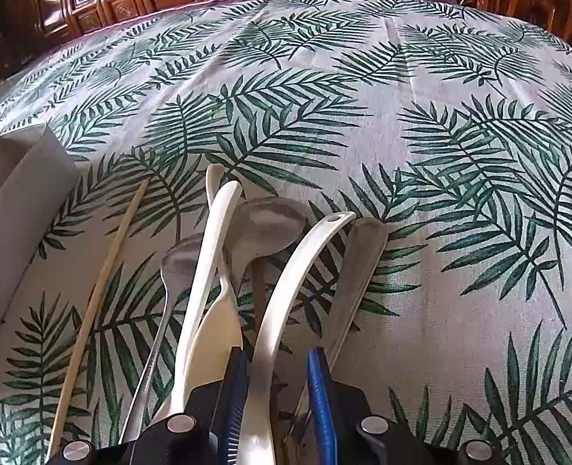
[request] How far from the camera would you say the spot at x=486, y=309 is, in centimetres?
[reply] Depth: 13.8 centimetres.
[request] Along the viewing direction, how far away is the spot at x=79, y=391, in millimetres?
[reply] Around 137 millimetres.
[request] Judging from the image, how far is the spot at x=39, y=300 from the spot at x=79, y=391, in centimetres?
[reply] Roughly 7.6 centimetres.
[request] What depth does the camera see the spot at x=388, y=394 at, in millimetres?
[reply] Maybe 123 millimetres.
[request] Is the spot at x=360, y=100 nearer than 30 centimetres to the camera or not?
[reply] Yep
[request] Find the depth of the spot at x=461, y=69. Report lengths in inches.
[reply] Roughly 10.9 inches.
